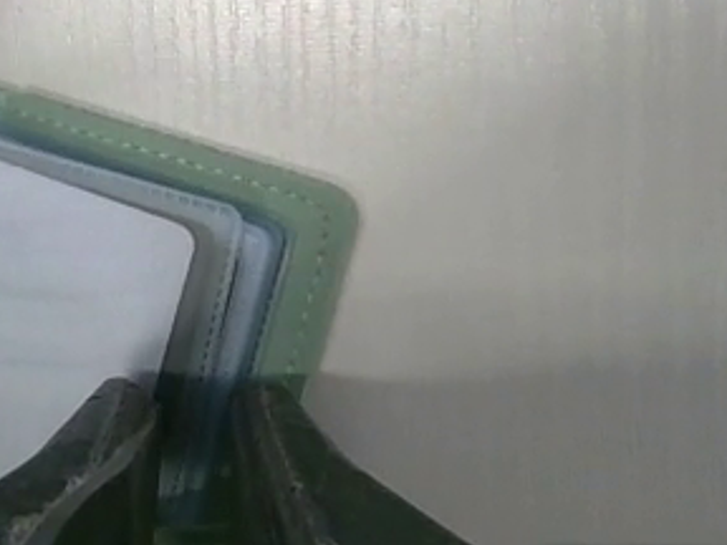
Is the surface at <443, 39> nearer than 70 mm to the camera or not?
nope
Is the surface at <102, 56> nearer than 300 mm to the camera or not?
yep
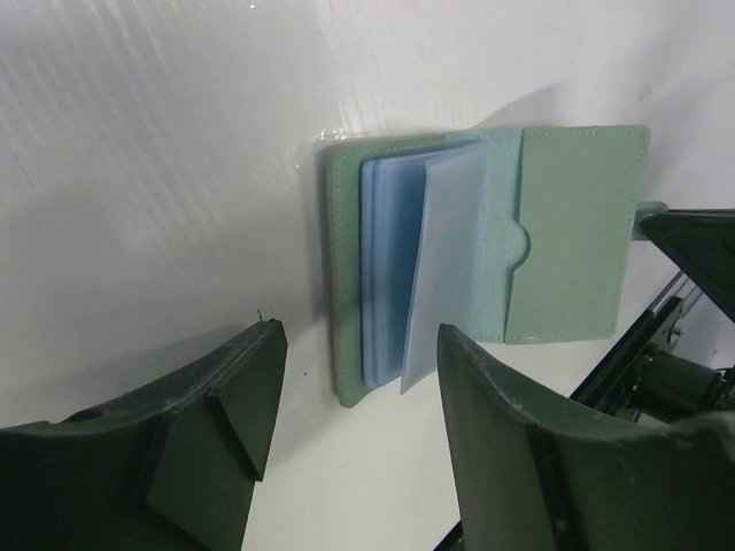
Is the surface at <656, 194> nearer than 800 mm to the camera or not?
yep
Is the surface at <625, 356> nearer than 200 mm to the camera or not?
nope
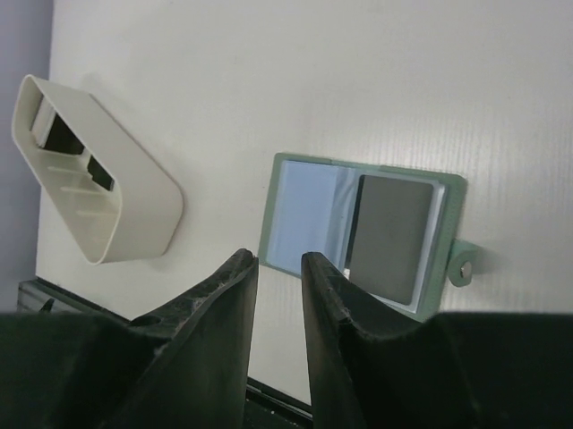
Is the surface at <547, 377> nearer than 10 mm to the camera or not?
nope
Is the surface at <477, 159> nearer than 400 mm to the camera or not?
yep
